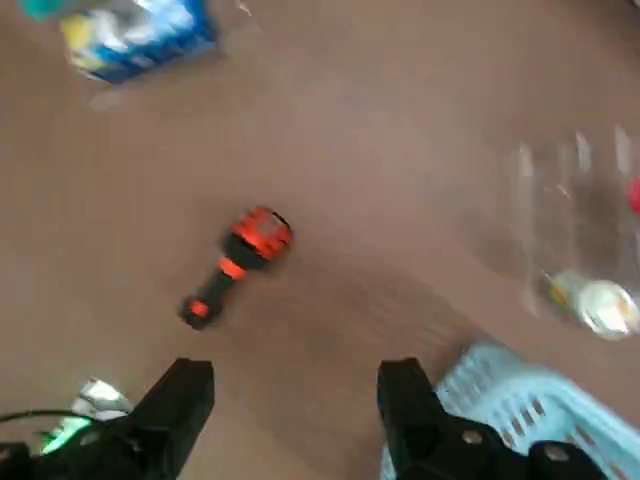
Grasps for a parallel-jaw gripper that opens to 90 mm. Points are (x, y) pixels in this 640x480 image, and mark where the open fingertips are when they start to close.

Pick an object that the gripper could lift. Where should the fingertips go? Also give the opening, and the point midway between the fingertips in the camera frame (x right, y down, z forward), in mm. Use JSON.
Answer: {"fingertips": [[216, 261], [246, 282]], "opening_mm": 52, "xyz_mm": [-130, 39, 551]}

